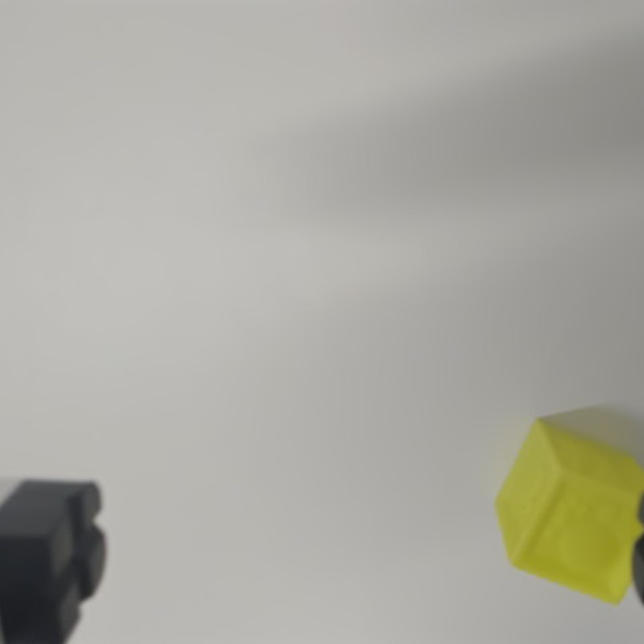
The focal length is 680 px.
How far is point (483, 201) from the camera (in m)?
0.321
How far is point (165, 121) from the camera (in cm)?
31.6
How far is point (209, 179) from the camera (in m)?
0.322
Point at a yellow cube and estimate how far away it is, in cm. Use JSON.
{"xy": [569, 497], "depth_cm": 30.0}
